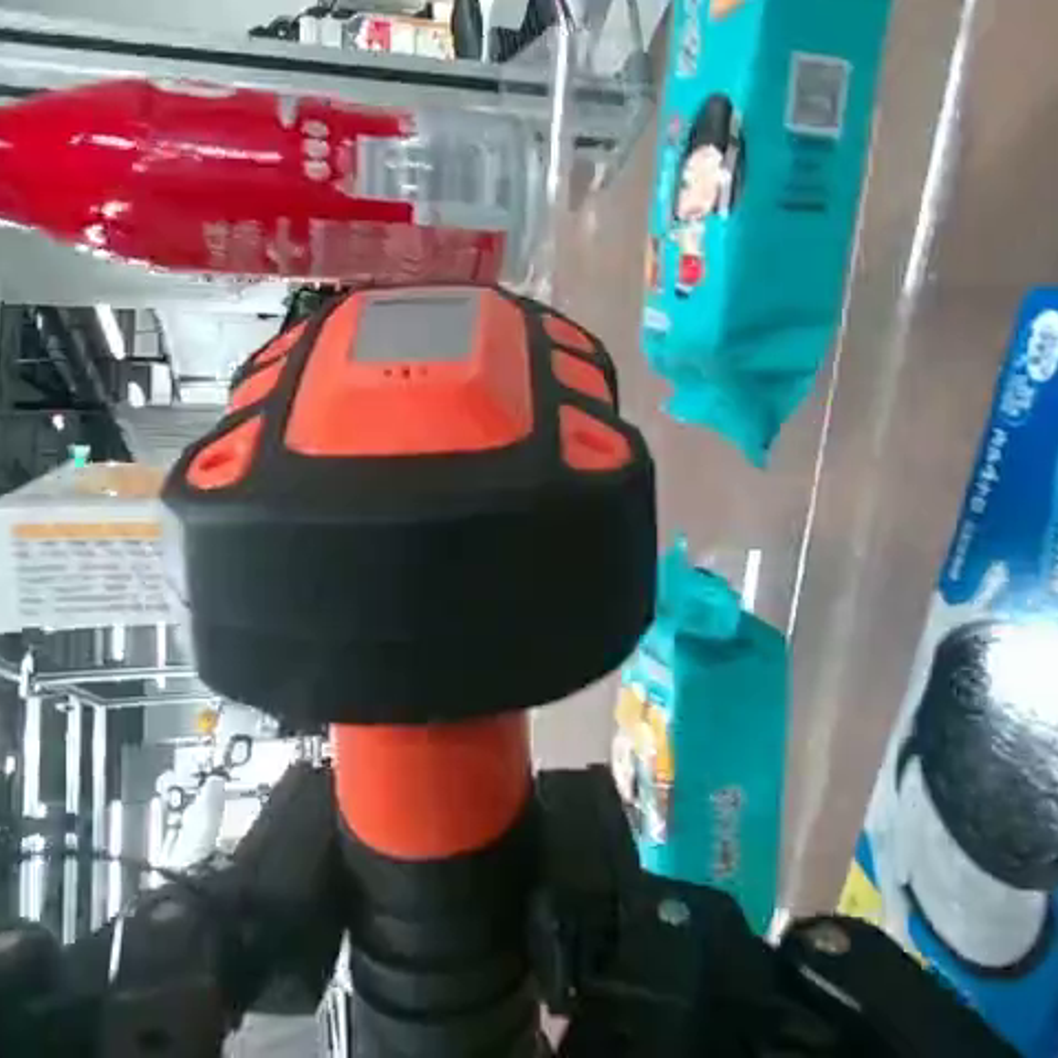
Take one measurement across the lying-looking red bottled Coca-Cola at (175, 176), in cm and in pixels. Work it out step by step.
Physical span ≈ 4.9 cm
Edges: (168, 267), (183, 82)
Apparent span = √((183 - 168)² + (267 - 82)²) = 186 px
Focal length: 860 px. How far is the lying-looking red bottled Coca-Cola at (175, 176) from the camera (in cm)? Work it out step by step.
Depth = focal length × physical span / apparent span = 860 × 4.9 / 186 = 22.7 cm
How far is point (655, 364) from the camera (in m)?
0.23
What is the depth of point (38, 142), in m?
0.22
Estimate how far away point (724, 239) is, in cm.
18.8
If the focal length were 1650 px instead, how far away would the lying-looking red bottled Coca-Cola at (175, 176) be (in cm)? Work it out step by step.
Depth = focal length × physical span / apparent span = 1650 × 4.9 / 186 = 43.5 cm
